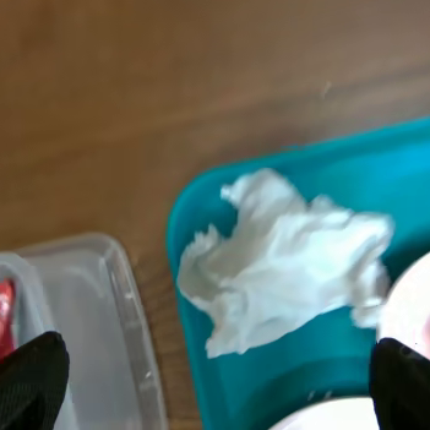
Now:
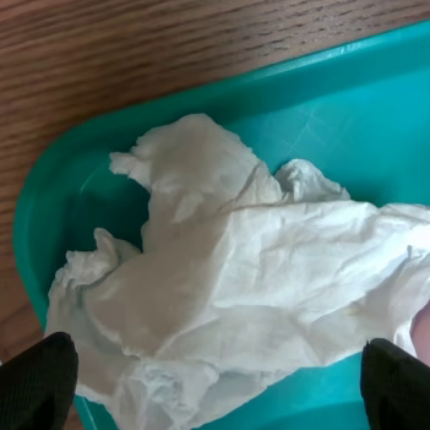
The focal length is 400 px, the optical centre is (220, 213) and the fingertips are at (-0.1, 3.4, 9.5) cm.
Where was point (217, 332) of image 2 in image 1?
[267, 273]
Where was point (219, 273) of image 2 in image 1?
[271, 244]
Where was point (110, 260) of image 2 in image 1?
[215, 241]
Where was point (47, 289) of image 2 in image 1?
[180, 255]
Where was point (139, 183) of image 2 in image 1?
[233, 204]
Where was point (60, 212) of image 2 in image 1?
[191, 216]
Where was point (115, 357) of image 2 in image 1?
[214, 288]
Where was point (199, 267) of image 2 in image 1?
[260, 240]
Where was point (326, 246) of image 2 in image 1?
[326, 231]
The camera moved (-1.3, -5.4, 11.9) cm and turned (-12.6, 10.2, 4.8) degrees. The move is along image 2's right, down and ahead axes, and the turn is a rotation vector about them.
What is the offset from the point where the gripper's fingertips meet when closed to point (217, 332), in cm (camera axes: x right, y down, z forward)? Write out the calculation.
Match in image 1: (267, 273)
Lens distortion: small
Without the rotation = (267, 273) rotated by (12.6, -10.2, -4.8) degrees = (196, 183)
Disparity in y = 183 - 332 = -149 px
Pixels from centre = 183 - 213 = -30 px
Depth = (focal length · move down - pixels from centre · move ahead) / disparity = (400 · (-5.4) - (-30) · 11.9) / (-149) = (-2160 - (-357)) / (-149) = -1803 / (-149) = 12.1 cm
Right of the camera = (x - centre x) · depth / focal length = (217 - 220) · 12.1 / 400 = -0.1 cm
Down from the camera = (y - centre y) · depth / focal length = (332 - 213) · 12.1 / 400 = 3.6 cm
Offset = (right, down, depth) - fingertips = (-0.1, 3.6, 12.1) - (-0.1, 3.4, 9.5) = (0.0, 0.2, 2.6) cm
Would the fingertips close on that exact spot? no
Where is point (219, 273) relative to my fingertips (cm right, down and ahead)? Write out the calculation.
Match in image 1: (271, 244)
Lens distortion: small
Without the rotation = (271, 244) rotated by (12.6, -10.2, -4.8) degrees = (198, 154)
Disparity in y = 154 - 273 = -119 px
Pixels from centre = 154 - 213 = -59 px
Depth = (focal length · move down - pixels from centre · move ahead) / disparity = (400 · (-5.4) - (-59) · 11.9) / (-119) = (-2160 - (-702.1)) / (-119) = -1457.9 / (-119) = 12.3 cm
Right of the camera = (x - centre x) · depth / focal length = (219 - 220) · 12.3 / 400 = 0.0 cm
Down from the camera = (y - centre y) · depth / focal length = (273 - 213) · 12.3 / 400 = 1.8 cm
Offset = (right, down, depth) - fingertips = (0.0, 1.8, 12.3) - (-0.1, 3.4, 9.5) = (0.1, -1.6, 2.8) cm
Would the fingertips close on that exact spot? no
